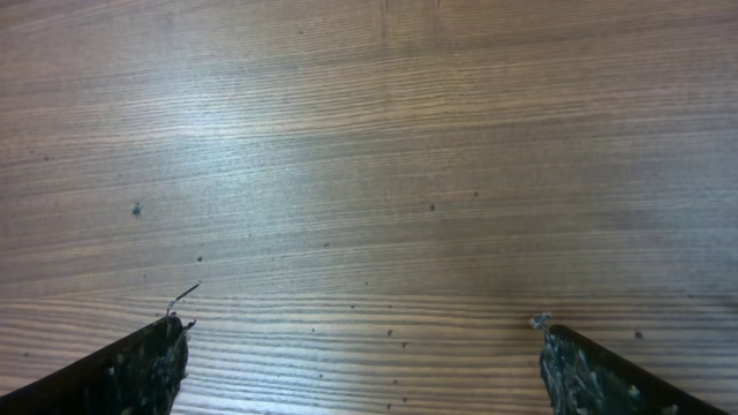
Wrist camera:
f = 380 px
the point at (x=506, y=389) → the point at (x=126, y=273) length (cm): 30.8
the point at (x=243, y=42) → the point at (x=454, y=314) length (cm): 25.3
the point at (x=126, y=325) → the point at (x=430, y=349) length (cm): 24.6
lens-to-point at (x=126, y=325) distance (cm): 30.3
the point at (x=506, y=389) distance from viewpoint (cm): 26.8
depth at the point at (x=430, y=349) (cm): 27.3
